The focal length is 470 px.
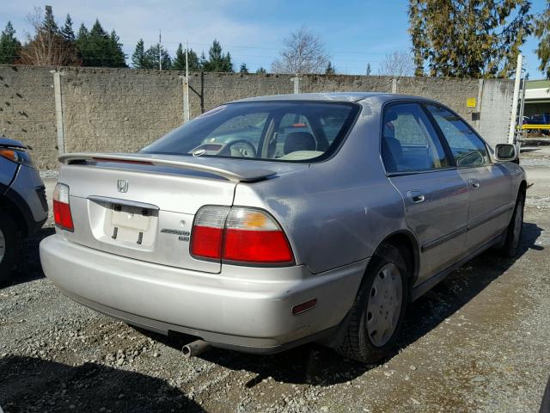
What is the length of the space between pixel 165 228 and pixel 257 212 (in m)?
0.46

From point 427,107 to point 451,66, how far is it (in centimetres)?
2225

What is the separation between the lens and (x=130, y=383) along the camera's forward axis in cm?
257

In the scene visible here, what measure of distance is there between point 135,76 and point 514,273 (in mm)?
12098

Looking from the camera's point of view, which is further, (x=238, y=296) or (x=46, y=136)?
(x=46, y=136)

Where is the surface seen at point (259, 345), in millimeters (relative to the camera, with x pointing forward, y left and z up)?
(2104, 71, -618)

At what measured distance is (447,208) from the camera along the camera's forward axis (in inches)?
129

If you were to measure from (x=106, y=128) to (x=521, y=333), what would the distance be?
1282cm

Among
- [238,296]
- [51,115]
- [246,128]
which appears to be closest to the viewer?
[238,296]

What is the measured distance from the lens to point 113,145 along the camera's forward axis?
14016 millimetres

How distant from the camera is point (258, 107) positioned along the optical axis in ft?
10.9

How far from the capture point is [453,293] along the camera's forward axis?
13.2 ft

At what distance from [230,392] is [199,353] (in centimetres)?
46

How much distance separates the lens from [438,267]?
3.36 metres

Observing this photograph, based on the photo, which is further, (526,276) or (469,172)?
(526,276)

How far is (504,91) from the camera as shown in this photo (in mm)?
18328

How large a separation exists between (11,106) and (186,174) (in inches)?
502

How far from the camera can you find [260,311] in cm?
201

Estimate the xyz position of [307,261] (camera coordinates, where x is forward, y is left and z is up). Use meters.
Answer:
(2.12, -0.14, -0.25)

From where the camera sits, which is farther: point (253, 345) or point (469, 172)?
point (469, 172)

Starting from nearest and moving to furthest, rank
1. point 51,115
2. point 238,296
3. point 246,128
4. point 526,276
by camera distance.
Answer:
point 238,296 → point 246,128 → point 526,276 → point 51,115

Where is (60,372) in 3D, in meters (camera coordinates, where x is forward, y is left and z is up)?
(2.67, 1.21, -0.94)

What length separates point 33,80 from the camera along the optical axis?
12.9 m
